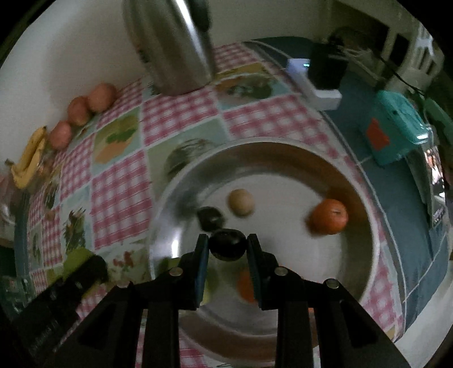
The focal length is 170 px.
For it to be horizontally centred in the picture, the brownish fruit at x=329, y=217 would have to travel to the left.
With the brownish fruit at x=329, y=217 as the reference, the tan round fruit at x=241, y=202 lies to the left in the picture.
